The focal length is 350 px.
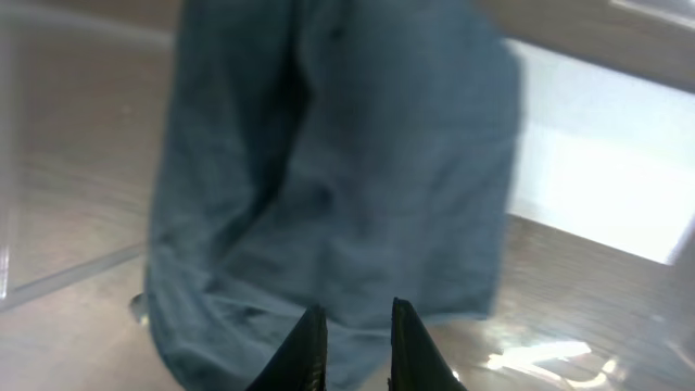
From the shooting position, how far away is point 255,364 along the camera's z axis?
5.93 inches

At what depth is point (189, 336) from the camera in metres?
0.151

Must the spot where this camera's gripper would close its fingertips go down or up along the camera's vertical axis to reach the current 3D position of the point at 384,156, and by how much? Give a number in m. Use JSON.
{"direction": "up", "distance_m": 0.049}

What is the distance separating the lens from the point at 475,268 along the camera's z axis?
0.158m

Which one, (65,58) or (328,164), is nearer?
(328,164)

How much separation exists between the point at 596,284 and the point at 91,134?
0.278 meters

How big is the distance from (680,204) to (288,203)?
17.6 cm

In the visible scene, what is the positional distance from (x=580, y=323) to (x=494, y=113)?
12.2 centimetres

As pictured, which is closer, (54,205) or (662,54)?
(662,54)

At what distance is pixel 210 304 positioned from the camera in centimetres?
14.2

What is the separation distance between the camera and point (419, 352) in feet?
0.218

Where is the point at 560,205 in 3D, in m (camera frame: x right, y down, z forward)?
(0.103, 0.006, 0.166)

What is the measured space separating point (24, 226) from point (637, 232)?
1.113 ft

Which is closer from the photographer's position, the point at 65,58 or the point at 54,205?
the point at 65,58

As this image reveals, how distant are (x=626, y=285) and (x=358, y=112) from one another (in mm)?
158

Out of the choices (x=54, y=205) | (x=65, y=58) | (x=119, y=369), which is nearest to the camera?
(x=65, y=58)

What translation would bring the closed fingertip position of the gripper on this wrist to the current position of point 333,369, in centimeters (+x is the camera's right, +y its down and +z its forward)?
(-0.4, 4.2, 5.8)

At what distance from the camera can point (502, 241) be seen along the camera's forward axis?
0.526 ft

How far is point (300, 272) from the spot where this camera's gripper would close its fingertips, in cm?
4.4

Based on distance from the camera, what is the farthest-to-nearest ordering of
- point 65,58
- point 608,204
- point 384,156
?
point 65,58
point 608,204
point 384,156

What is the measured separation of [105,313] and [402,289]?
19.5cm

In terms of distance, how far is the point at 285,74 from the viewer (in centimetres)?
13.4

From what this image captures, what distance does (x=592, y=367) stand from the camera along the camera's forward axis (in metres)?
0.185

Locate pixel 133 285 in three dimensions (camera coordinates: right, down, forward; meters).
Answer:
(-0.130, 0.056, 0.215)

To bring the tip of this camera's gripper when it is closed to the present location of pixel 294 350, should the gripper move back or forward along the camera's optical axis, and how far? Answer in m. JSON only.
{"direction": "back", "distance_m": 0.026}

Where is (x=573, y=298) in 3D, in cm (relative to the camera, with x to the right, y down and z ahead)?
(11.6, 5.3, 17.7)

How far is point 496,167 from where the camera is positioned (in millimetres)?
149
